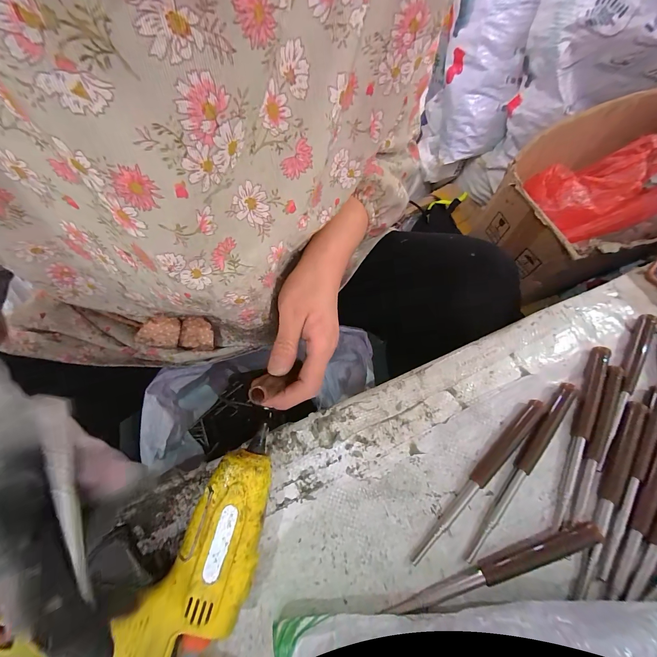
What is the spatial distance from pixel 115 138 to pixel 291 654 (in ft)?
0.92

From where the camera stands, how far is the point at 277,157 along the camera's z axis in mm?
164

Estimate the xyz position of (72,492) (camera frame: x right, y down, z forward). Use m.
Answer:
(-0.127, 0.081, 0.148)

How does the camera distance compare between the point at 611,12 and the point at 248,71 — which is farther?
the point at 611,12

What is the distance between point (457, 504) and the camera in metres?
0.25

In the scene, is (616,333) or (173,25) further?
(616,333)

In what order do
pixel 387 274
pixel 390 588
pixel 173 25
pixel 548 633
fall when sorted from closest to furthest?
1. pixel 173 25
2. pixel 548 633
3. pixel 390 588
4. pixel 387 274

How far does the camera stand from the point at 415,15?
0.16m

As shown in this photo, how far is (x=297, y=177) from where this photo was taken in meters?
0.17

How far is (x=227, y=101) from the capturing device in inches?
4.56

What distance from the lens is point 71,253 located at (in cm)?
20.5

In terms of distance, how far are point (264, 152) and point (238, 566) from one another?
0.25 meters

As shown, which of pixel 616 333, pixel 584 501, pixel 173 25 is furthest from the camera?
pixel 616 333

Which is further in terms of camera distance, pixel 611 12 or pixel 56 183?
pixel 611 12

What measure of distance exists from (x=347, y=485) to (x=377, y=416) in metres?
0.06

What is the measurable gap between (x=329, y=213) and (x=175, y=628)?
0.29m

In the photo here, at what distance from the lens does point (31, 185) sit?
15.9 centimetres

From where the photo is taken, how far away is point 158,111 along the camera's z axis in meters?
0.11

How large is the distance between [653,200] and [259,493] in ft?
2.95

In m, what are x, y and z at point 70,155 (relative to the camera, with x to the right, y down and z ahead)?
(-0.099, -0.067, 0.115)

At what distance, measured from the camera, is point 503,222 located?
59.4cm

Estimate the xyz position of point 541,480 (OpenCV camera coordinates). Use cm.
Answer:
(18.6, 13.3, 26.0)

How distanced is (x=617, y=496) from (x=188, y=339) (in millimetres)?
429
